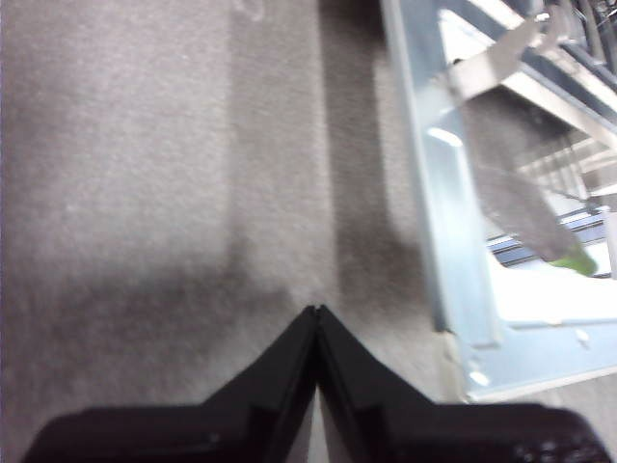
What's the camera's distance to the spot at <260, 377>?
88 millimeters
What depth does the camera see the spot at <55, 118> at?
127 millimeters
what depth is the spot at <164, 310> at
132 millimeters
Work out how far the spot at <428, 221> is from the camera's viewpoint.
141 millimeters
Which one is more in the foreground, the spot at <199, 70> or the spot at <63, 298>?
the spot at <63, 298>
How far off is the spot at <164, 310> from the spot at <474, 34>?
173 millimeters
Please tell me the depth of the spot at <474, 34> as seen from the camera.
195 millimeters
what's the real distance the spot at <63, 298> to the spot at <199, 70>
91 millimeters
